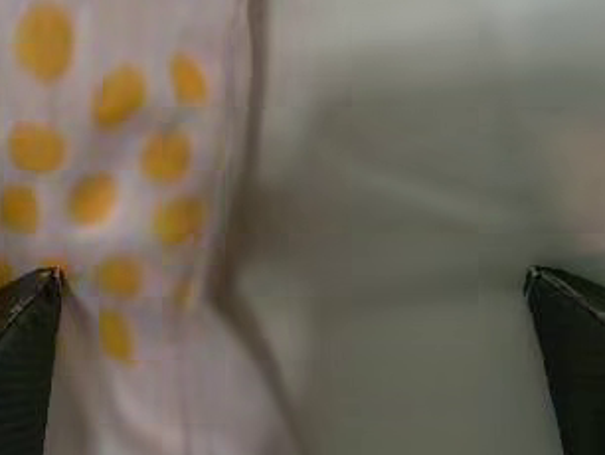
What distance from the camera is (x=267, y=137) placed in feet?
0.355

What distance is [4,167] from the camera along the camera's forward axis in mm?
91

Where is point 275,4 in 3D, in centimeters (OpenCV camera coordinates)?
(-0.4, -2.9, 10.4)

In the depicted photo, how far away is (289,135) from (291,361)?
0.031m

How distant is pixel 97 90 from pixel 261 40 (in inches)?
0.96

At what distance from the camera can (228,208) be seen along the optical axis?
0.103m

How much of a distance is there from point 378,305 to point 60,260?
1.75 inches

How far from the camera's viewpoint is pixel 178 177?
9.5cm

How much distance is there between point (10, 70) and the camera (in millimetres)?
89

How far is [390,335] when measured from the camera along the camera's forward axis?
0.115 meters

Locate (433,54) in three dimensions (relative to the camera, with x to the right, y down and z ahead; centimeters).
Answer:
(1.7, -2.3, 10.6)

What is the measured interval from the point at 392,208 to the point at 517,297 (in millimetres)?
21

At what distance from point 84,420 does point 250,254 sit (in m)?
0.031

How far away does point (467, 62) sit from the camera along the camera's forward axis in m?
0.106

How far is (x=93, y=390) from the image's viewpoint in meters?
0.101

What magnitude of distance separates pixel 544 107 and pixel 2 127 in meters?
0.068

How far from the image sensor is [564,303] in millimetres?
98

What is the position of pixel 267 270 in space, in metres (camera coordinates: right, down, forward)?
(-0.005, 0.006, 0.111)
